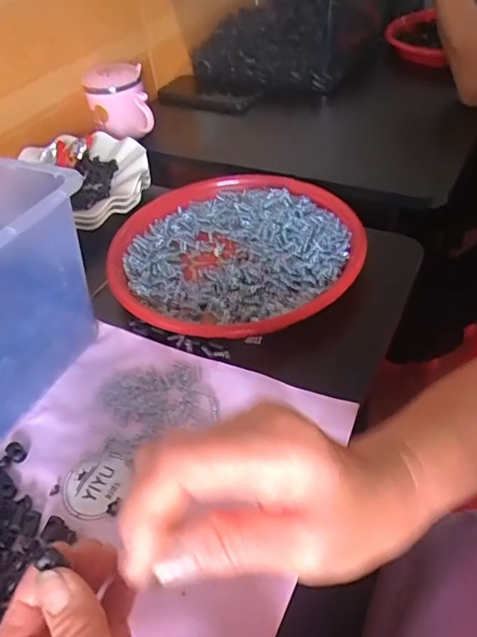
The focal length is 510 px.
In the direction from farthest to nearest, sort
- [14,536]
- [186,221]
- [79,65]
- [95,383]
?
[79,65], [186,221], [95,383], [14,536]

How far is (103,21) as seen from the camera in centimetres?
70.4

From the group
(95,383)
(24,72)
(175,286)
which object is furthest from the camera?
(24,72)

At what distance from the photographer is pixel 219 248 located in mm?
514

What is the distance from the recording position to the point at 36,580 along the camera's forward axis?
217mm

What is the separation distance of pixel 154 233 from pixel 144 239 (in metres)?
0.015

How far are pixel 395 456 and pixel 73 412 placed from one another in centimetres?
25.1

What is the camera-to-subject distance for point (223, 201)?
1.830 feet

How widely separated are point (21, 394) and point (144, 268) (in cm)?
17.0

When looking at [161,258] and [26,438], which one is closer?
[26,438]

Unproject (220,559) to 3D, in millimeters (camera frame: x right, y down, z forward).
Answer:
(-7, 97, 204)

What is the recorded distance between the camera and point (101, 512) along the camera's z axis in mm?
329

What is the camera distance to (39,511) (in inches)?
12.99

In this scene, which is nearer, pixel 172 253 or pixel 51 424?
pixel 51 424

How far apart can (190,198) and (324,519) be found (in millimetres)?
433

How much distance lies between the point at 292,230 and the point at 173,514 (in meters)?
0.350

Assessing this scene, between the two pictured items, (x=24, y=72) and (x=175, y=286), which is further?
(x=24, y=72)

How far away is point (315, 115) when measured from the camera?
810mm

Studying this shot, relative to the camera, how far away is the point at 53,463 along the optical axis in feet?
1.176

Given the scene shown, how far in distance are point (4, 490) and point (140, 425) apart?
0.321 ft

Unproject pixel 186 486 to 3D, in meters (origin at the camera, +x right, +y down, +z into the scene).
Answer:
(-0.019, 0.061, 0.185)

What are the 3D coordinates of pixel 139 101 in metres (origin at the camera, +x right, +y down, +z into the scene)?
(-0.129, -0.284, 0.663)

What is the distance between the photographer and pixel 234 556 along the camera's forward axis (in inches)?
7.92
